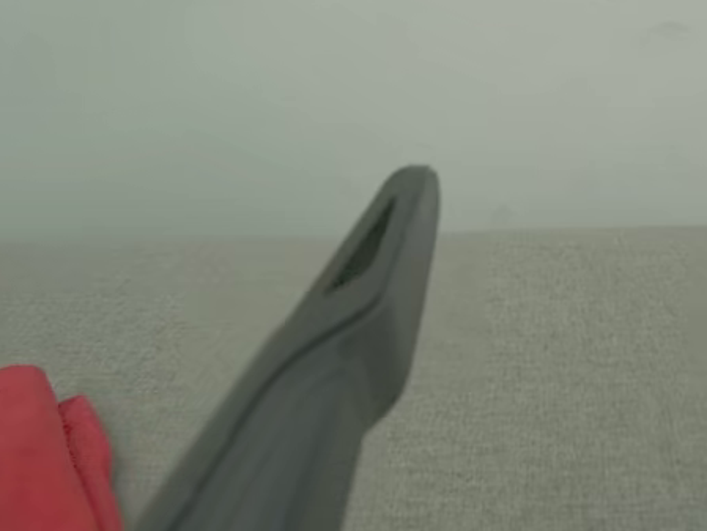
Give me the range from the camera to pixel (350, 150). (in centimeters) roughly 65.2 cm
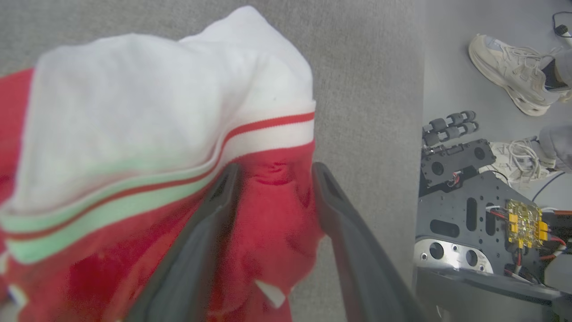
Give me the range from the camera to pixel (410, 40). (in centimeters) roughly 18.7 cm
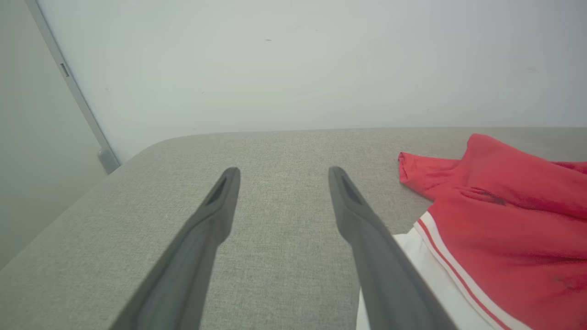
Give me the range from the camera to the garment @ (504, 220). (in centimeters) roughly 19.0 cm
